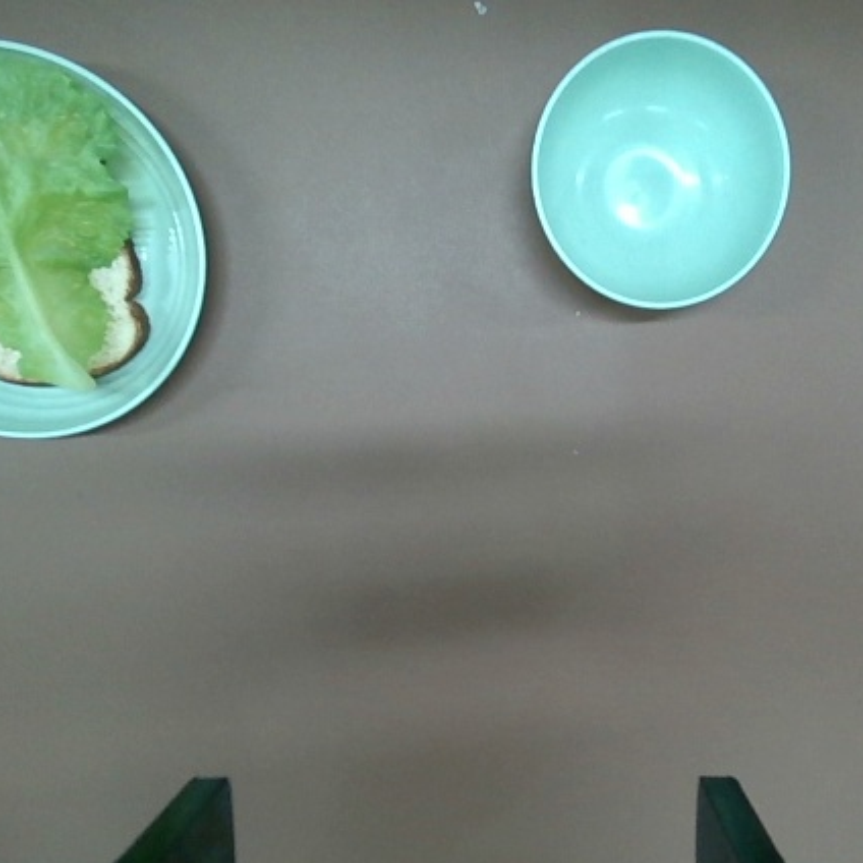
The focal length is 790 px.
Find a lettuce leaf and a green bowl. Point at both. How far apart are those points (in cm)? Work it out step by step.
Lettuce leaf: pixel (11, 202), depth ≈ 39.3 cm
Green bowl: pixel (662, 161), depth ≈ 44.1 cm
Gap across the image ≈ 33.8 cm
Depth gap = 44.1 - 39.3 = 4.8 cm
Total distance = sqrt(gap across the image^2 + depth gap^2) = sqrt(33.8^2 + 4.8^2) = 34.1 cm
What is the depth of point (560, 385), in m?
0.472
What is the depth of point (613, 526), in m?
0.492
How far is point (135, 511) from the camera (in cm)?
46.6
